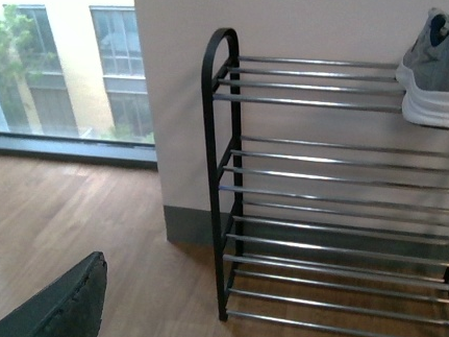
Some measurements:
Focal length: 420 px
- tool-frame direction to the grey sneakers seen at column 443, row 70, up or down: down
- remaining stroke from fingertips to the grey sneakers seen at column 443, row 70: 38.7 centimeters
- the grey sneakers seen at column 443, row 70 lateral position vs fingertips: right: 21.4 centimeters
